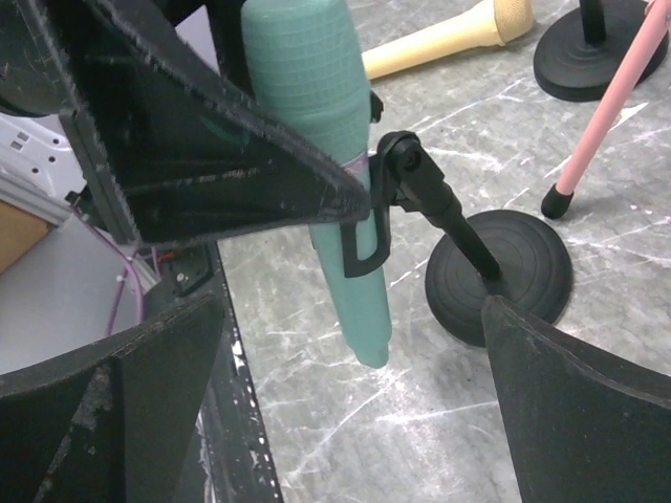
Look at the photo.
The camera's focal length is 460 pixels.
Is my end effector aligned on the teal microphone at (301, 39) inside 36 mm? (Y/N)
N
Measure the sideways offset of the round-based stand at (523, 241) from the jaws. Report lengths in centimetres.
right 13 cm
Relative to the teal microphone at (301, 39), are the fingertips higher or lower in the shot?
lower
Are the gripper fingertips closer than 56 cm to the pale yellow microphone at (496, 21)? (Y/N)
Y
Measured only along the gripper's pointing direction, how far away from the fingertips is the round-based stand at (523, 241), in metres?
0.15 m
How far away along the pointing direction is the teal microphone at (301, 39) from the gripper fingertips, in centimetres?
7 cm
